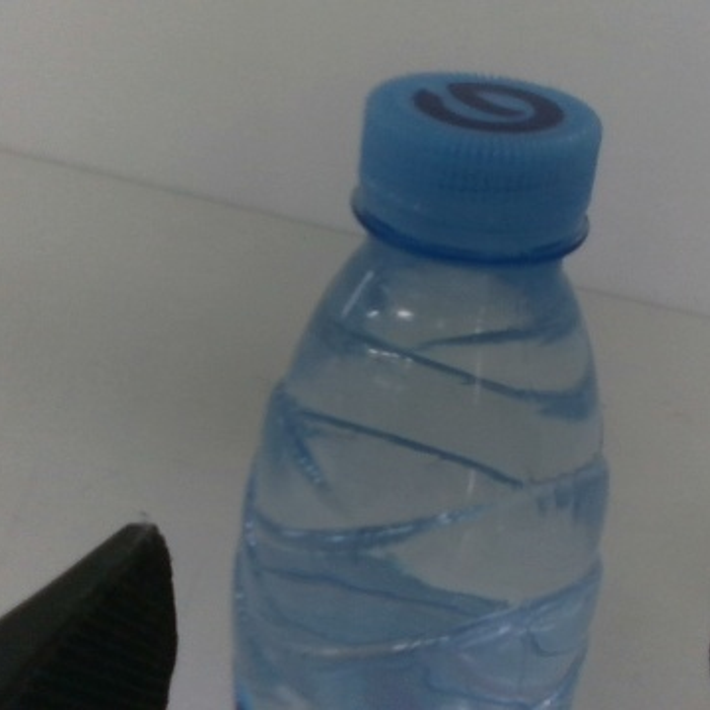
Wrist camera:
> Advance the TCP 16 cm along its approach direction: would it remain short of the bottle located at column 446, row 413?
yes
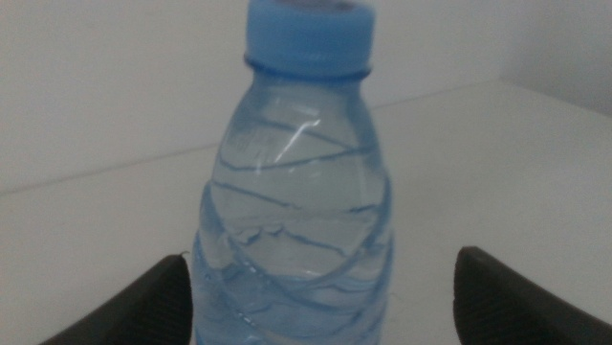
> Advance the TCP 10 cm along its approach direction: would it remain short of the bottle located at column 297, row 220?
yes
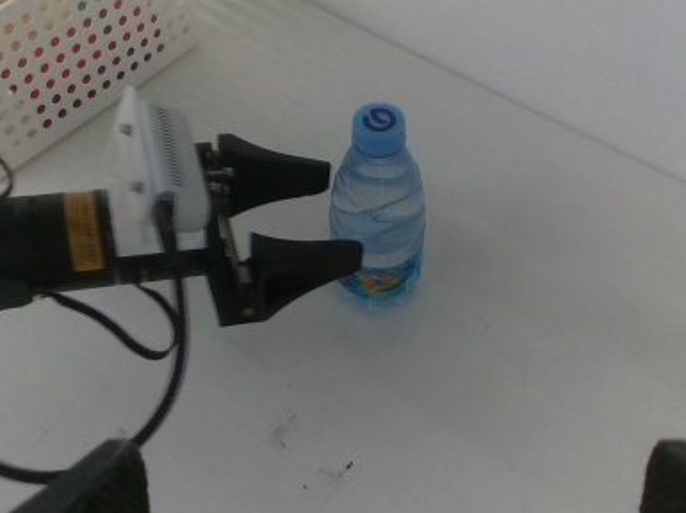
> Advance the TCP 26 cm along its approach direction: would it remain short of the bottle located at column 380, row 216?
yes
